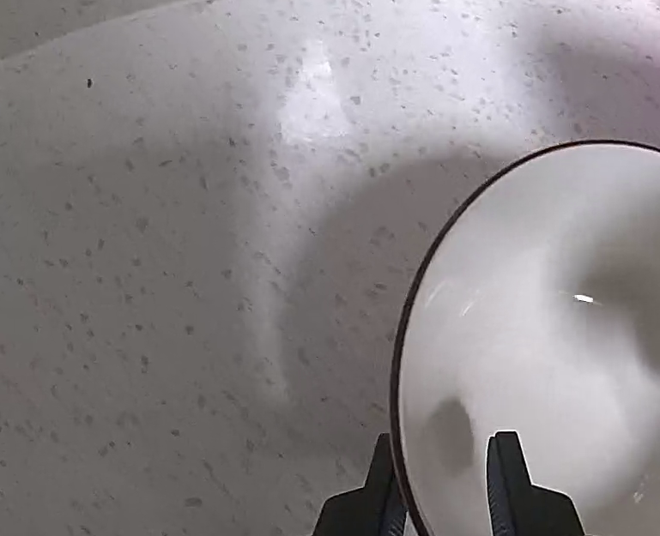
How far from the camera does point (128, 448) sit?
0.511 ft

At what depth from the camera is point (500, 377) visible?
6.35 inches

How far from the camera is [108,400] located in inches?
6.31

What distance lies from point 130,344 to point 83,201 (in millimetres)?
58

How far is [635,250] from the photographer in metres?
0.16

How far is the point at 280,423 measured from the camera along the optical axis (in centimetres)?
16.1

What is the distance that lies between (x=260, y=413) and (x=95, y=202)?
0.320 ft

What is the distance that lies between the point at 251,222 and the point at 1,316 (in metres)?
0.10

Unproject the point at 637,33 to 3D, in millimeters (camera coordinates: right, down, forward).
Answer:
(150, -129, 223)

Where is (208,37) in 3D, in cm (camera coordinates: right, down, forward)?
(-5.5, -9.7, 20.6)

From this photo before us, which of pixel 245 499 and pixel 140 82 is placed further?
pixel 140 82

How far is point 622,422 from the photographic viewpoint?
0.16 meters

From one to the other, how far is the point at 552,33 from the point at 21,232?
241 mm

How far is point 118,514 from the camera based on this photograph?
0.15 metres

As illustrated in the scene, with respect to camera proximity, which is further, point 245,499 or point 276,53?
point 276,53

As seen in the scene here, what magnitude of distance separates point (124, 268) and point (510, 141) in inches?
5.98

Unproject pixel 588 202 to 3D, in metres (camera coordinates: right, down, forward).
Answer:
(0.080, -0.022, 0.151)

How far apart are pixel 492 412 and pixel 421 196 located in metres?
0.08

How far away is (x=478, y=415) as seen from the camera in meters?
0.16

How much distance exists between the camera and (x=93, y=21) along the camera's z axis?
204 millimetres
